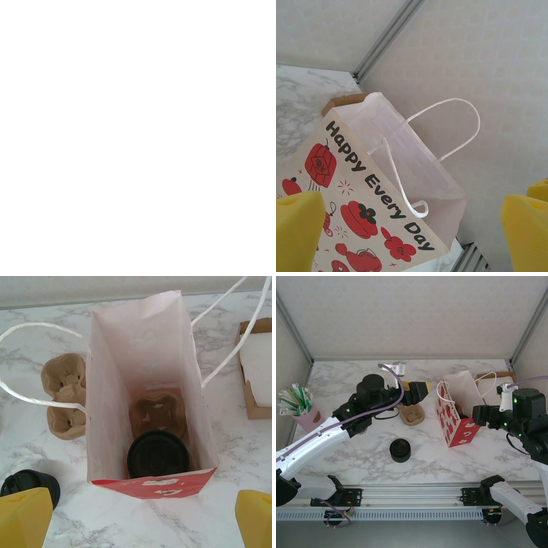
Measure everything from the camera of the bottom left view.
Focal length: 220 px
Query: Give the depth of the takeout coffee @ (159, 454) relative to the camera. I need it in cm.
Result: Roughly 31.1 cm.
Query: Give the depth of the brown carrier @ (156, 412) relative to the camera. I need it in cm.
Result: Roughly 47.0 cm.
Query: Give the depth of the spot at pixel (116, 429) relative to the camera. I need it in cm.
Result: Roughly 32.7 cm.
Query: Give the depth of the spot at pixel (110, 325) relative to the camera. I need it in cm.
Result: Roughly 29.3 cm.
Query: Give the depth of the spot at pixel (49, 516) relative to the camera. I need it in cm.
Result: Roughly 9.4 cm.
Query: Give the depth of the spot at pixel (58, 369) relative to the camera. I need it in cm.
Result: Roughly 55.4 cm.
